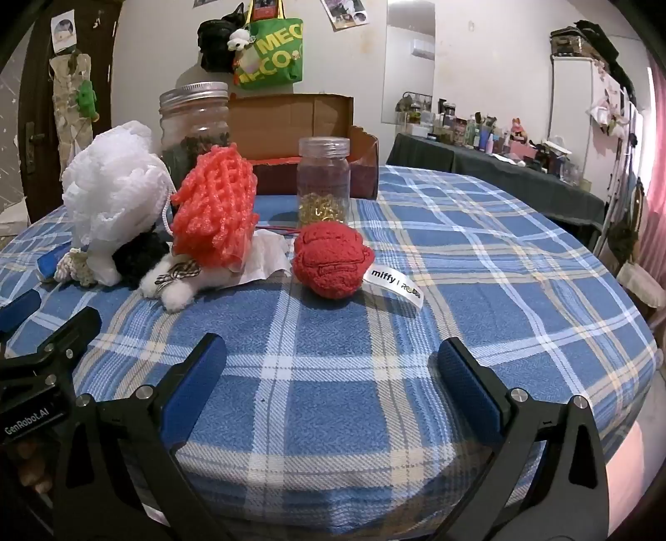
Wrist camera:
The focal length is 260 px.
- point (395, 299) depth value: 14.1 centimetres.
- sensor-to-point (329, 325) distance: 12.3 centimetres.
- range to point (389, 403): 8.7 centimetres.
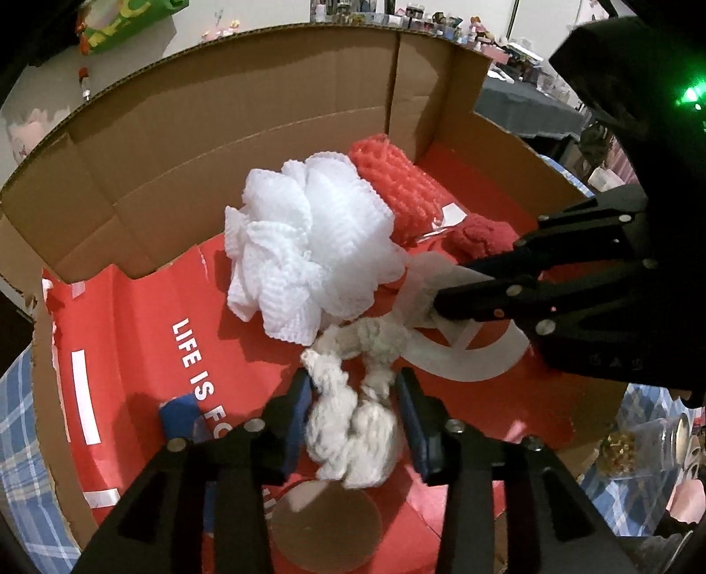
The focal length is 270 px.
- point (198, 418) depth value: 11.5 centimetres.
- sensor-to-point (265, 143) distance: 14.6 centimetres.
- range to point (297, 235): 10.8 centimetres.
